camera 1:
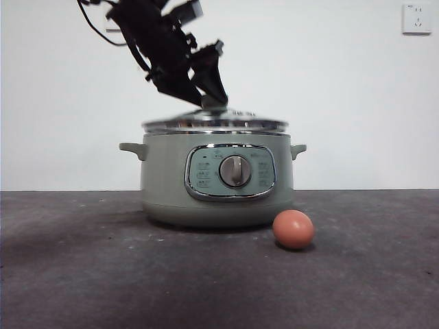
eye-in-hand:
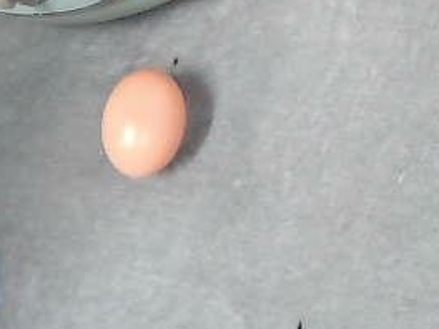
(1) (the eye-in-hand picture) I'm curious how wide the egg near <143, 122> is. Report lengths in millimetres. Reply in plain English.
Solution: For the egg near <143, 122>, the width is 44 mm.
